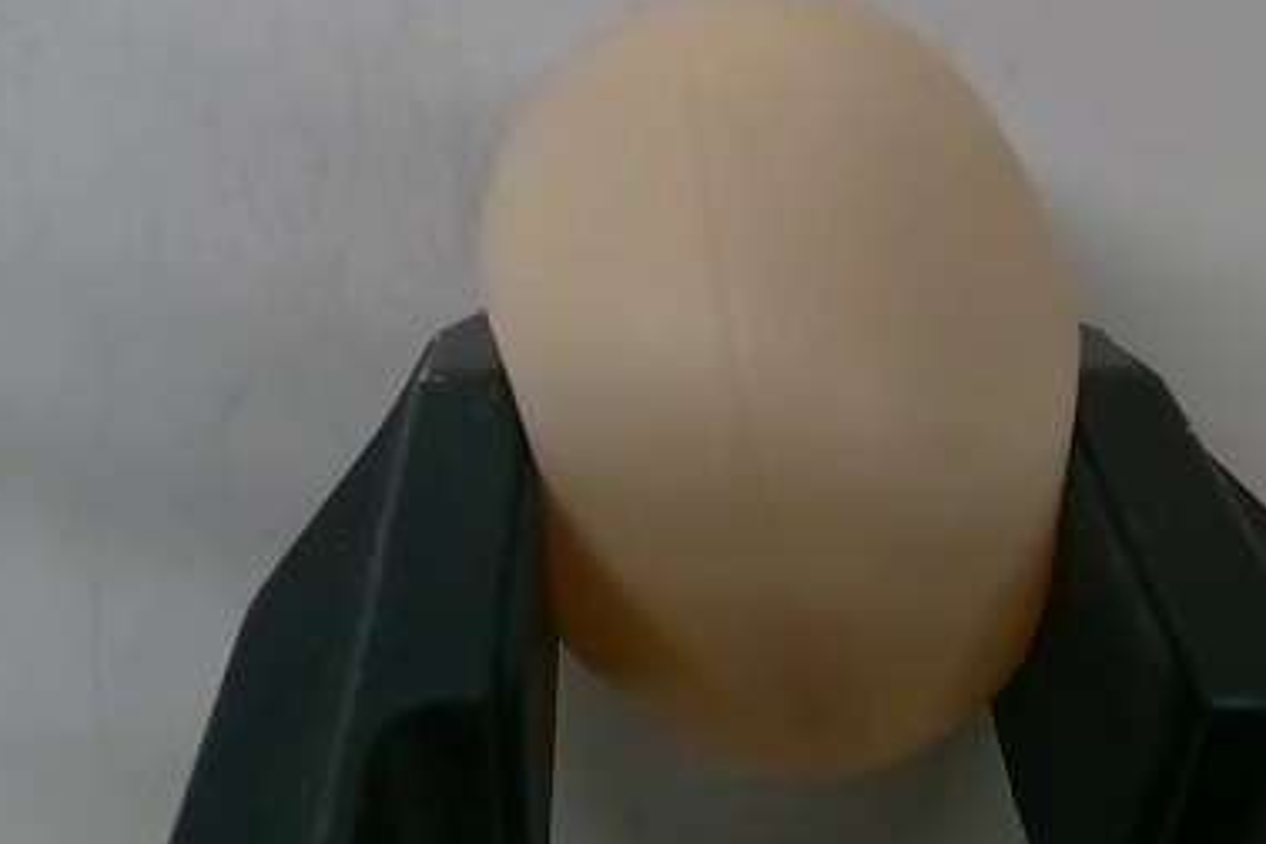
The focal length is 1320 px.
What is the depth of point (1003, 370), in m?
0.072
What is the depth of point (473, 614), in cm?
6.3
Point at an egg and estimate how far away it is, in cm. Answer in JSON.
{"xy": [782, 303], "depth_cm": 7.0}
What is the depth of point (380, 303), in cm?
10.3
